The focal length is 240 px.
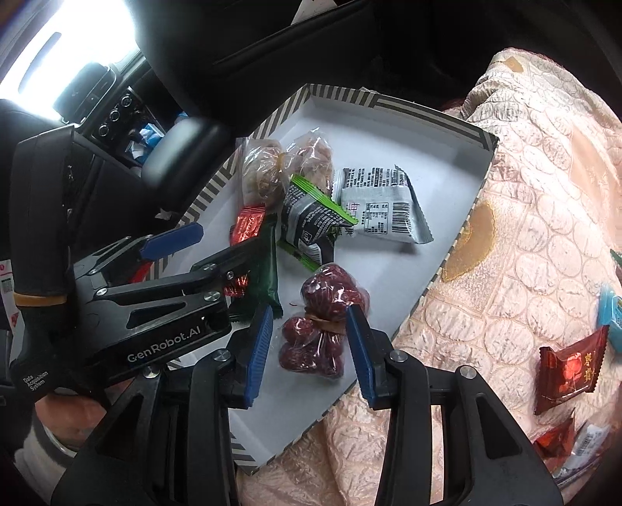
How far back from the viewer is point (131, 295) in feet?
0.293

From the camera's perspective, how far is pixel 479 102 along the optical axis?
0.201 metres

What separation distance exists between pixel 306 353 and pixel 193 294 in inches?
3.07

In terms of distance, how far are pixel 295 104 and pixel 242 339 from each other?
266 mm

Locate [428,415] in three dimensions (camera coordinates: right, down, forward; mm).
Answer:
(32, 43, 48)

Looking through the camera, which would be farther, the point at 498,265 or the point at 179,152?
the point at 179,152

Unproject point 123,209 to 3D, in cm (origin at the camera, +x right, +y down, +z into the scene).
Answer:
(-35.3, -8.5, 35.4)

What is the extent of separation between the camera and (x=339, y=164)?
0.219 metres

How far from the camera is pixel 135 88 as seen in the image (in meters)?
0.573

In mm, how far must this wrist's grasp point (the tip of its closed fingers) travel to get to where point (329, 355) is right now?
33

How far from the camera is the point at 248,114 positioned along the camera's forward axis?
0.296 metres

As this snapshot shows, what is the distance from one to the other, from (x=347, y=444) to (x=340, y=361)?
0.063 meters

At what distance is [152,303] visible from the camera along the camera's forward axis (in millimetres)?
84

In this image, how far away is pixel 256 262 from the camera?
0.201 meters

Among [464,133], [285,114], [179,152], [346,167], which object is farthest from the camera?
[179,152]

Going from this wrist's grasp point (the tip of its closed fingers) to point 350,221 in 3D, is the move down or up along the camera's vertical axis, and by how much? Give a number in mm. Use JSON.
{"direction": "up", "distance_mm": 59}

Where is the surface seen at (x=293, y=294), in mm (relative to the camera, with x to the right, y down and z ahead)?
(-11, 32, 191)

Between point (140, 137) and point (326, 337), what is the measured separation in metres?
0.955

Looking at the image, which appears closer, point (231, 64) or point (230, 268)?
point (230, 268)

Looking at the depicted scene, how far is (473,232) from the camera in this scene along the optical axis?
14.8cm

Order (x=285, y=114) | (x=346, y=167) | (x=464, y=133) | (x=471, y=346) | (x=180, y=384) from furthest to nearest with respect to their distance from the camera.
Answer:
(x=285, y=114) → (x=346, y=167) → (x=464, y=133) → (x=471, y=346) → (x=180, y=384)

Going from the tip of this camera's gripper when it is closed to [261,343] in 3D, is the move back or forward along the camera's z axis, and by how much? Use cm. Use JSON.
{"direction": "back", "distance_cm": 3.9}

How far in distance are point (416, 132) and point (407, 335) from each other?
0.182 metres

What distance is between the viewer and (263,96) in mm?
288

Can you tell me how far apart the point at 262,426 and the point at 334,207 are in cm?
18.8

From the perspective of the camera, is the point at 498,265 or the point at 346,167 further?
the point at 346,167

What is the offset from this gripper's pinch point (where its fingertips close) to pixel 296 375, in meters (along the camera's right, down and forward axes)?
(-0.010, 0.057, 0.038)
